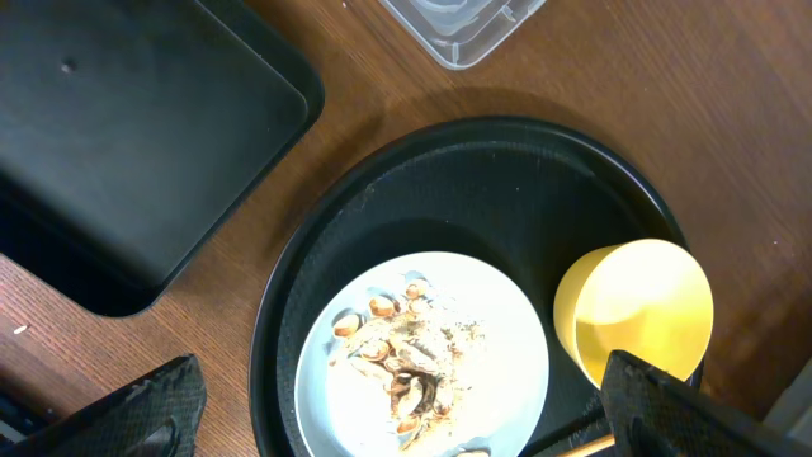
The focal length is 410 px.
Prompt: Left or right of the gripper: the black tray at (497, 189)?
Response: right

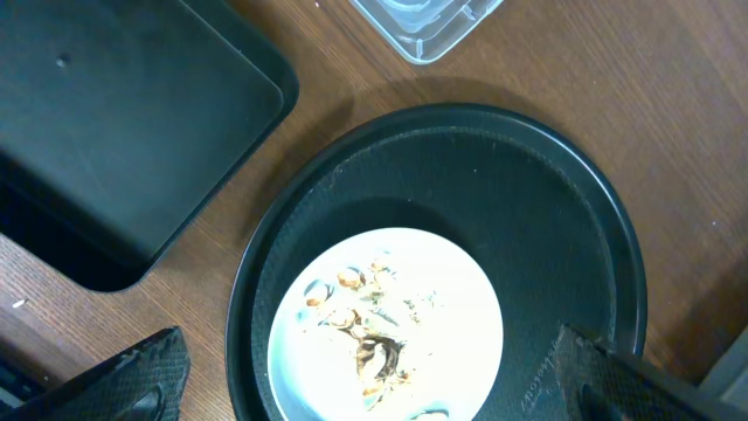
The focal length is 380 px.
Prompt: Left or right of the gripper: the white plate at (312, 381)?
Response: left

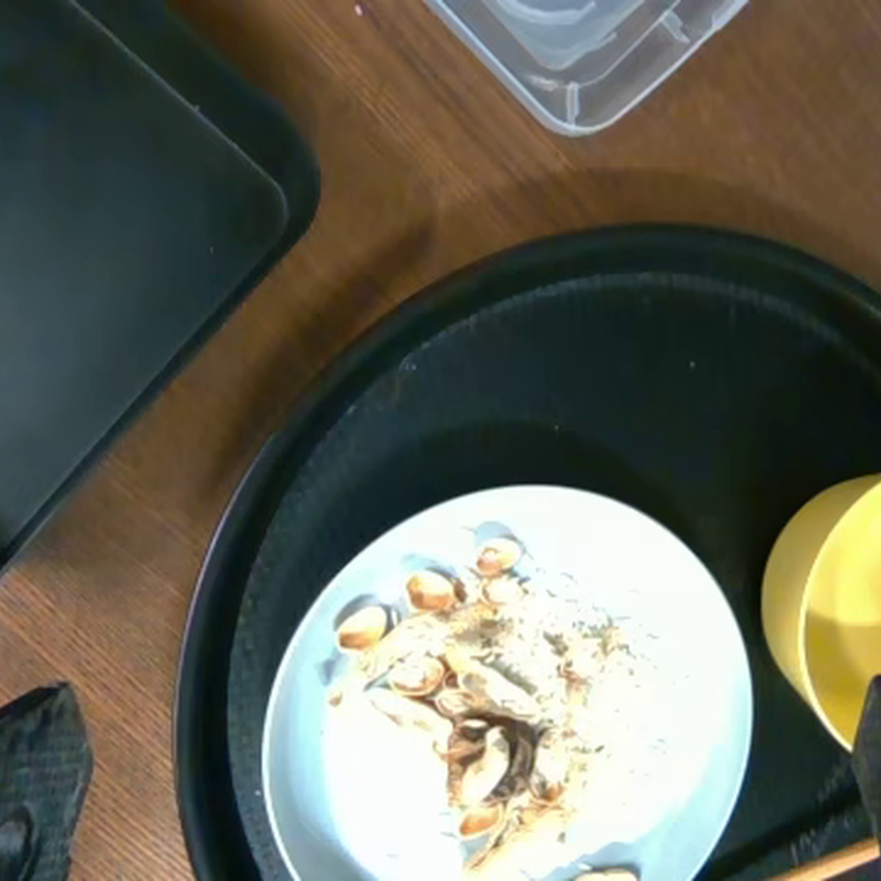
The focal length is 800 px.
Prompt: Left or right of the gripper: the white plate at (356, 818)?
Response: left

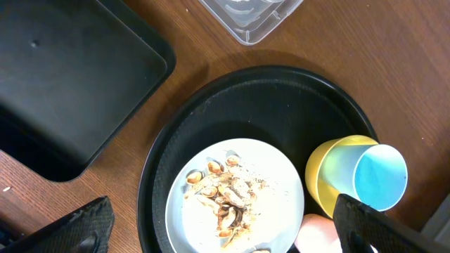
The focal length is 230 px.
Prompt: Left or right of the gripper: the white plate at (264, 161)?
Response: right

